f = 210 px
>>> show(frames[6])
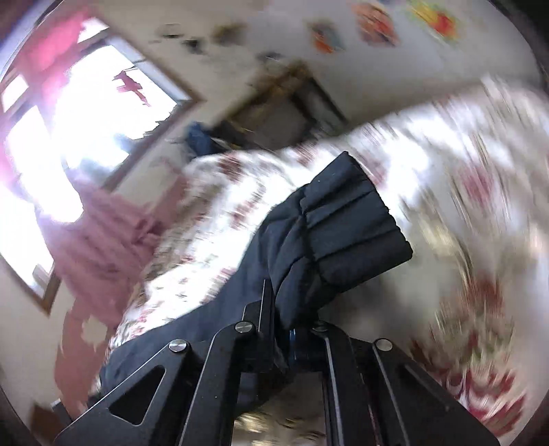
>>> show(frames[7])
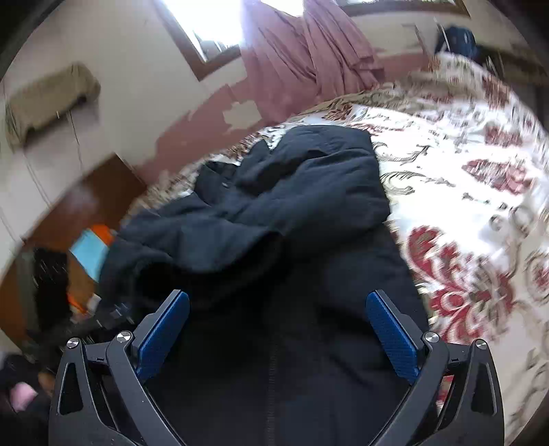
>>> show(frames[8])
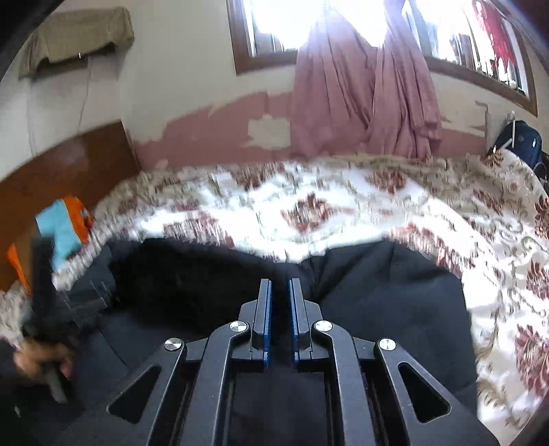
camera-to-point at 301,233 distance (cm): 47
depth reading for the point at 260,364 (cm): 6
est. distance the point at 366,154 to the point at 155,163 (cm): 125
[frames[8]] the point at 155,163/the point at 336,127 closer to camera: point at 336,127
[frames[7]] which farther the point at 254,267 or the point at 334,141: point at 334,141
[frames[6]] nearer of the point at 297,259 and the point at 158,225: point at 297,259
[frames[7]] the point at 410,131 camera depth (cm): 35
